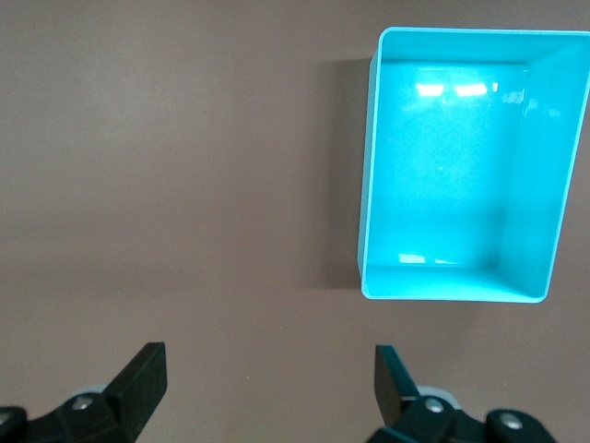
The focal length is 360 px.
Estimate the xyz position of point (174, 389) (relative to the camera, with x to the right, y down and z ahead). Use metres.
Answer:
(-0.212, 0.287, 0.613)

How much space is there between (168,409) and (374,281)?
0.43 m

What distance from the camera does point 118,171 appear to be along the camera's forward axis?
52.6cm

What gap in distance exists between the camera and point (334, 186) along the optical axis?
1.732 ft

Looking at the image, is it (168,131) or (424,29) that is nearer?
(424,29)

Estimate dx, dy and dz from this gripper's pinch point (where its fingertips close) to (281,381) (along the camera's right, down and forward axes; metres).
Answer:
(-0.016, 0.211, 0.442)

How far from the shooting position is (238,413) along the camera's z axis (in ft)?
2.04

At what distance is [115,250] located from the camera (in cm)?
55.4

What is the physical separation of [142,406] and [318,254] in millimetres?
435

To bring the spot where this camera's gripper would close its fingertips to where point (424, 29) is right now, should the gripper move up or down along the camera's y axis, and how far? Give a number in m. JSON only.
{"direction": "up", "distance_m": 0.269}

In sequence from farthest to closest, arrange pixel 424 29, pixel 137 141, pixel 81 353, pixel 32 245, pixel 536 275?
pixel 81 353 → pixel 32 245 → pixel 137 141 → pixel 536 275 → pixel 424 29

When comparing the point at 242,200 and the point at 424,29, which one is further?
the point at 242,200

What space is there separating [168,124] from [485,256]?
51.5cm

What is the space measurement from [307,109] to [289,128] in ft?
0.12

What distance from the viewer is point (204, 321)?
0.58 m

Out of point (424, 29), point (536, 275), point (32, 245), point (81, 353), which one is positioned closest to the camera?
point (424, 29)

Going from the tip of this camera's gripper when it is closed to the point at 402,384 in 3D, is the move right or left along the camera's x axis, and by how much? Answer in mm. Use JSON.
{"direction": "right", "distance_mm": 45}

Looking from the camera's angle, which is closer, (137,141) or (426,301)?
(137,141)

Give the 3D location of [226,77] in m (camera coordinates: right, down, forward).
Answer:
(-0.099, -0.203, 0.494)

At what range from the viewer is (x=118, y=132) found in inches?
20.18

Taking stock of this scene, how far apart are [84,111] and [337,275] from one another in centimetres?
44.4

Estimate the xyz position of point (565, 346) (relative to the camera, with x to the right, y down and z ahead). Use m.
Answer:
(0.444, 0.204, 0.584)

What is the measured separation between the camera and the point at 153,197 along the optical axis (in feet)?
1.75

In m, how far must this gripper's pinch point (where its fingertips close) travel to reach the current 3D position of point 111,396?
0.07

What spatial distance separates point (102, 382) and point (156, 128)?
44.4 cm

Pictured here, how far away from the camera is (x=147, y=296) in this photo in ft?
1.88

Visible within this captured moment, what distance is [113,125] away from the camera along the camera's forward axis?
1.675 feet
